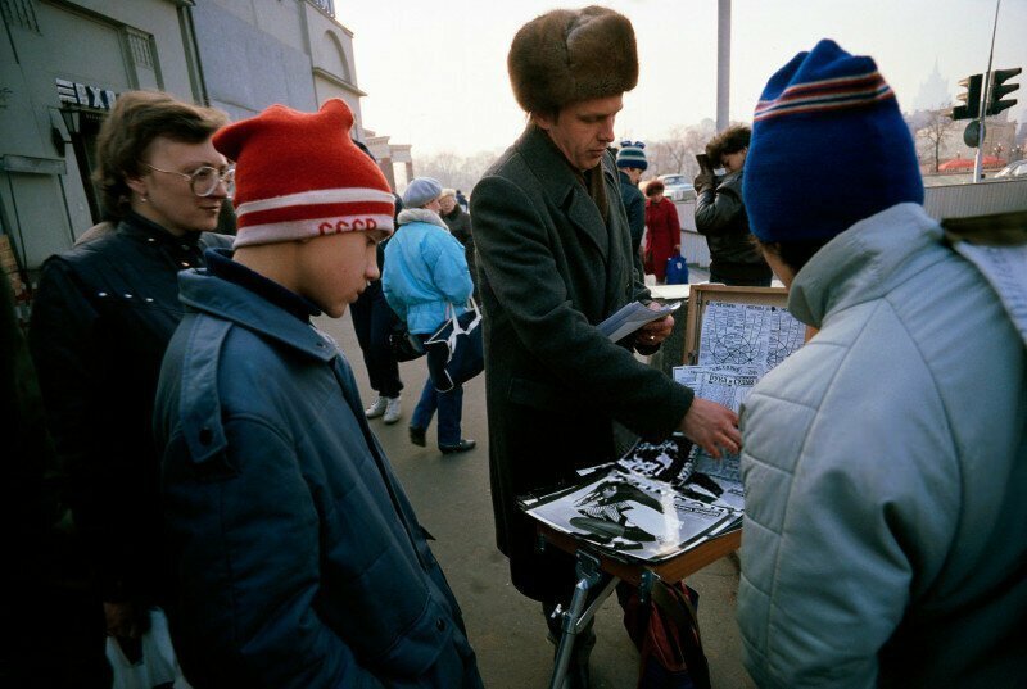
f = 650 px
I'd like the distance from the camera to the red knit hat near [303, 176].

Roughly 74.9 cm.

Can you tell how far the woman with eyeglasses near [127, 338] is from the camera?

Maybe 100.3 cm.

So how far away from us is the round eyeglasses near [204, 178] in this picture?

110.9 cm or so.

